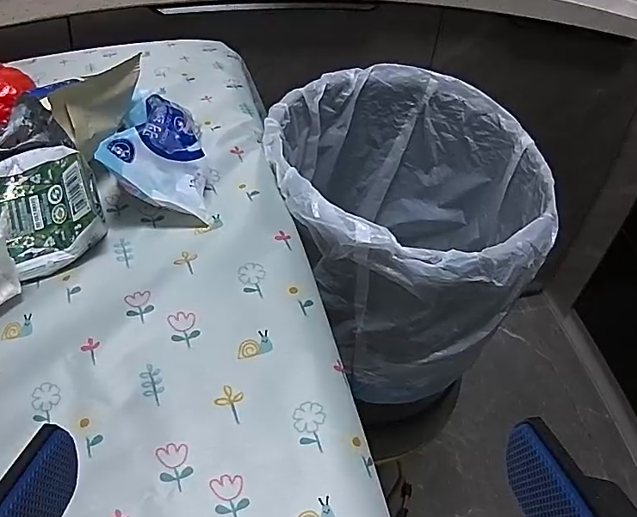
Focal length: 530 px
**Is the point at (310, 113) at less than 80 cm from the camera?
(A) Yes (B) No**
A

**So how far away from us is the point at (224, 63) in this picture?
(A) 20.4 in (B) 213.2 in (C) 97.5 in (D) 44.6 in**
A

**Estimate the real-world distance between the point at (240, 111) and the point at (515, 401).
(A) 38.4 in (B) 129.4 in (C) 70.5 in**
A

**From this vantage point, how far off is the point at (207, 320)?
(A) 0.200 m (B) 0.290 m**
B

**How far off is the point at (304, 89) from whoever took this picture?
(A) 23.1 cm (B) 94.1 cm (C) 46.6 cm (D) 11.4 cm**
C

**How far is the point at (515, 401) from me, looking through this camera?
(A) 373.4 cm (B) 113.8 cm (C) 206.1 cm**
B

